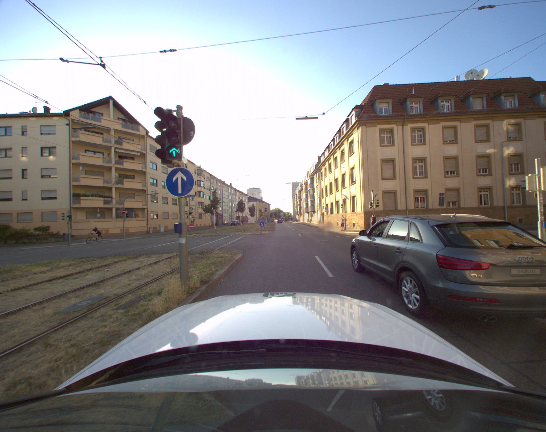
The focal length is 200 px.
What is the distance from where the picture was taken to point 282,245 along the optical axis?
1161 cm

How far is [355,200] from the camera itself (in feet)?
79.3

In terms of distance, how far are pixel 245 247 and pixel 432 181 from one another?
71.1 feet

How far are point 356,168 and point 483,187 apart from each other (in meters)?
12.9

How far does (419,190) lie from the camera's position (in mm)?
21632

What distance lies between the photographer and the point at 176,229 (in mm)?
41322

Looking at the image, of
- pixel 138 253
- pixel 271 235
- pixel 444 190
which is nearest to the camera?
pixel 138 253

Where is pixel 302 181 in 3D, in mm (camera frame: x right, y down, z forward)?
(9109, -11574, 72212)

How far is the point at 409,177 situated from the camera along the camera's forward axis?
21.6m

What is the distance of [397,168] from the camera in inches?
856

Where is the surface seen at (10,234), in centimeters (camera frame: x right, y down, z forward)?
(-2958, 212, 2269)

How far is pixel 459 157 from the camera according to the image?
2154 cm

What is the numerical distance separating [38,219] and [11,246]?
8.30 meters

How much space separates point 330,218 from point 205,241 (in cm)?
2523

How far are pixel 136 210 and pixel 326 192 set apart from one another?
31776 millimetres

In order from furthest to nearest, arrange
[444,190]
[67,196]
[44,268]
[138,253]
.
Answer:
1. [67,196]
2. [444,190]
3. [138,253]
4. [44,268]

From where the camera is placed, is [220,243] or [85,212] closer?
[220,243]

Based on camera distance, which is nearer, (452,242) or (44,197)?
(452,242)

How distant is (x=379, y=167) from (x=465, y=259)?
21751mm

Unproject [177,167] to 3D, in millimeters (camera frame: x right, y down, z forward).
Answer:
(-2021, -942, 4138)

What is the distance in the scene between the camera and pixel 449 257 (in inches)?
102

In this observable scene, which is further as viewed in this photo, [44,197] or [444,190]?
[44,197]

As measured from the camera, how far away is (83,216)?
89.2ft
